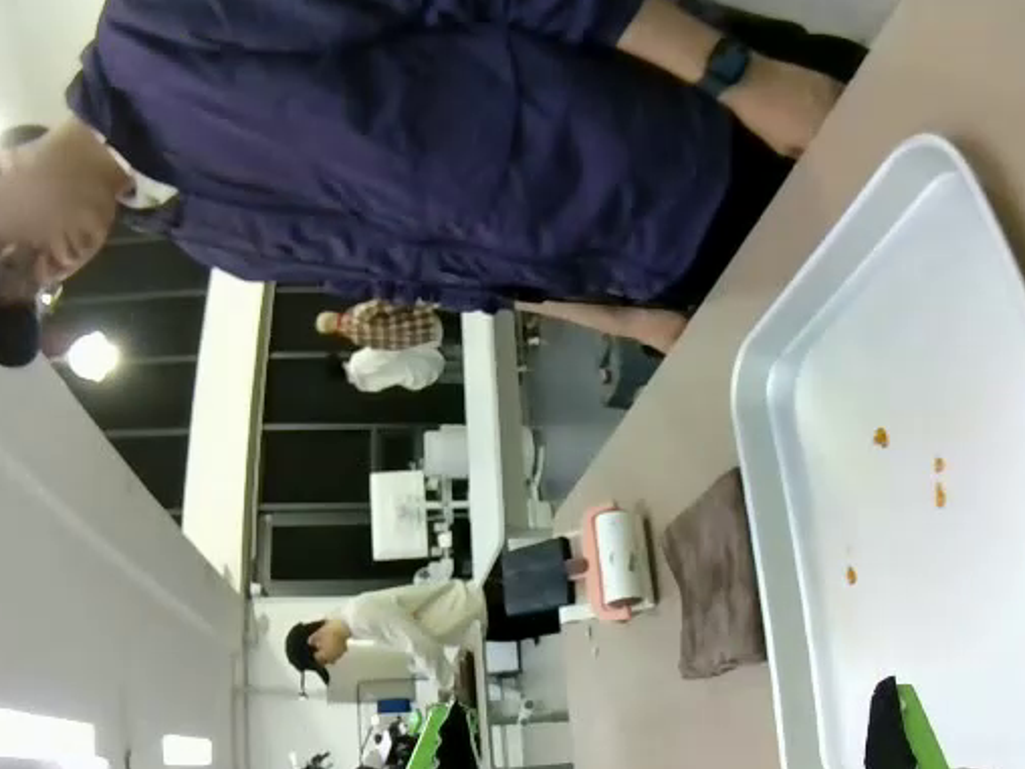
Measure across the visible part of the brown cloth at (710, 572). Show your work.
Actual size ≈ 15.8 cm
Edge pixels: (700, 498), (724, 670)
Size in pixels = √((724 - 700)² + (670 - 498)²) = 174 px
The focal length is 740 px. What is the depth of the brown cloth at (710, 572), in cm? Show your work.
Depth = focal length · actual size / size in pixels = 740 · 15.8 / 174 = 67.2 cm
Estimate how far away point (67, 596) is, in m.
2.90
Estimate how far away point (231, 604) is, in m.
5.73
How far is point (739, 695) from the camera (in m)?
0.60
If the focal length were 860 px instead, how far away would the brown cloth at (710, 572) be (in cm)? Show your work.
Depth = focal length · actual size / size in pixels = 860 · 15.8 / 174 = 78.1 cm
